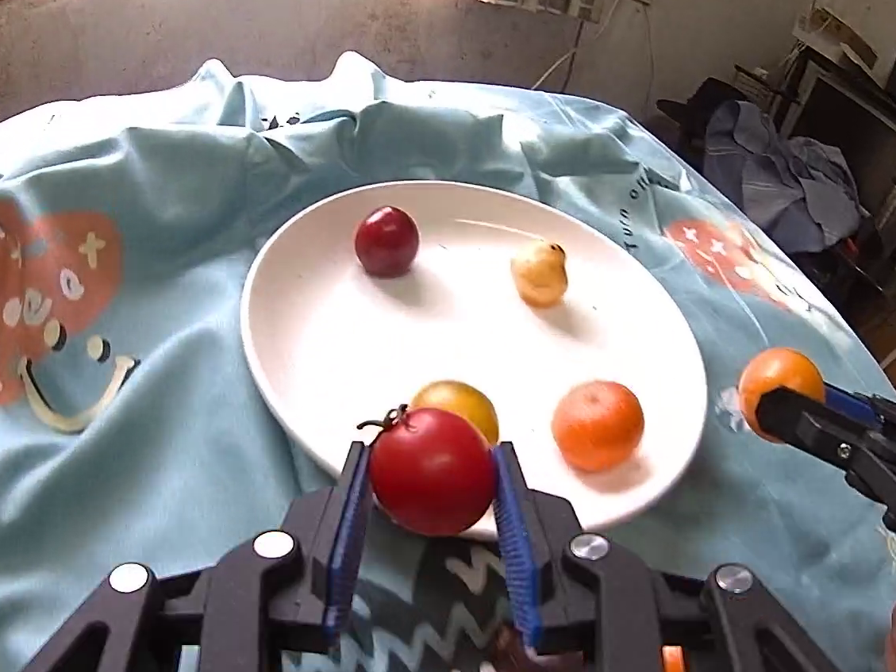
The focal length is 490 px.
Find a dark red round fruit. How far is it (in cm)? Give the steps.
Location: (386, 241)
Edges: (386, 206), (386, 278)
Span in pixels = 278 - 206 = 72 px
True span ≈ 4.3 cm
Distance = focal length × true span / span in pixels = 490 × 4.3 / 72 = 29.3 cm
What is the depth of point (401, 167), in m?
0.37
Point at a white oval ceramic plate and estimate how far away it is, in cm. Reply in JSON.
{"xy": [303, 335], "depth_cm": 24.9}
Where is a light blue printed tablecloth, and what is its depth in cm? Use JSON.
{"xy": [33, 462], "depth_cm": 15.5}
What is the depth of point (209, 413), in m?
0.20
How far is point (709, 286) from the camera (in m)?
0.35
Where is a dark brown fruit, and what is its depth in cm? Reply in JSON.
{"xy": [537, 668], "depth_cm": 13.7}
